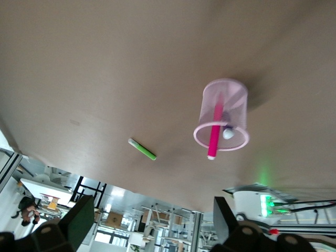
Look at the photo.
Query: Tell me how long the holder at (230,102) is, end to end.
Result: Approx. 12.5 cm.
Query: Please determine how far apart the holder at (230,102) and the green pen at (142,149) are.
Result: Approx. 37.6 cm.
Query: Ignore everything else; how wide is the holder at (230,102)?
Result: Approx. 7.2 cm.
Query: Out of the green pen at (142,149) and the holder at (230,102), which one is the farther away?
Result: The green pen.
